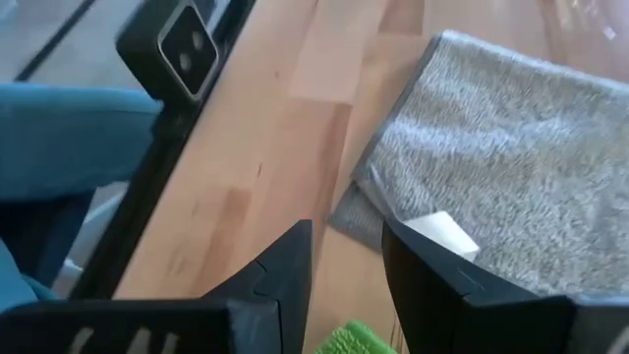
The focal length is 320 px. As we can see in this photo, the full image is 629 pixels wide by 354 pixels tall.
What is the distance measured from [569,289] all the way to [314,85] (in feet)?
0.561

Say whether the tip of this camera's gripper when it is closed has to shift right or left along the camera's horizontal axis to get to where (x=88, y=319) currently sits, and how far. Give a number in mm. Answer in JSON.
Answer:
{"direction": "left", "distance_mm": 36}

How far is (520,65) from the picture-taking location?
7.82 inches

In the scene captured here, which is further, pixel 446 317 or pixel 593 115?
pixel 593 115

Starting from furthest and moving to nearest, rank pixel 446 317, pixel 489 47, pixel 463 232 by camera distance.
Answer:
pixel 489 47, pixel 463 232, pixel 446 317

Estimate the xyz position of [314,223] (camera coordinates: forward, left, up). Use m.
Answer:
(0.161, 0.002, -0.023)

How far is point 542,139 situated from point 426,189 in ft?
0.238

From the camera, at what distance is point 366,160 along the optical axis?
17.5 cm

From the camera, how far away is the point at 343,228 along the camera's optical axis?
0.159 metres

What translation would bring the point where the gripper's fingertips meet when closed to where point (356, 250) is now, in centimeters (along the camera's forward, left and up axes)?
(4.4, -0.7, -1.6)

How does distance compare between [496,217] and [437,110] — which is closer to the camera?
[496,217]

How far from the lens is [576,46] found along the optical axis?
0.677 ft

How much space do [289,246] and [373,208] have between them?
0.288 ft

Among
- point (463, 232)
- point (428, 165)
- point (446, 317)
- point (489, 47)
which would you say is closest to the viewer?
point (446, 317)

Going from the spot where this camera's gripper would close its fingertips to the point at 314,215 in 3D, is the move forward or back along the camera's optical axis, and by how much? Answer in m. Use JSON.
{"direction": "forward", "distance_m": 0.054}

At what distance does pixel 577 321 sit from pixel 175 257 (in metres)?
0.161

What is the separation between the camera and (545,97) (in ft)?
0.618

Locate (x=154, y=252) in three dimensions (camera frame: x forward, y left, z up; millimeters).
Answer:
(161, 83, -37)

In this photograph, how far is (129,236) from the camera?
0.539 ft

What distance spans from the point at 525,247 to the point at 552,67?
0.120 m

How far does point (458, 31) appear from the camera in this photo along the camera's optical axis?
0.222m

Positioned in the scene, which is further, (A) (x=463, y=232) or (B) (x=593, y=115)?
(B) (x=593, y=115)

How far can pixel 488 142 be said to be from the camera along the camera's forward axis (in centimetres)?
17.5

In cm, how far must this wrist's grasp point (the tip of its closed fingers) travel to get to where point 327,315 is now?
5.2

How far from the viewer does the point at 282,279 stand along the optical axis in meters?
0.065

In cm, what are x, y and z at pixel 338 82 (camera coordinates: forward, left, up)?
(20.6, -1.3, 6.2)
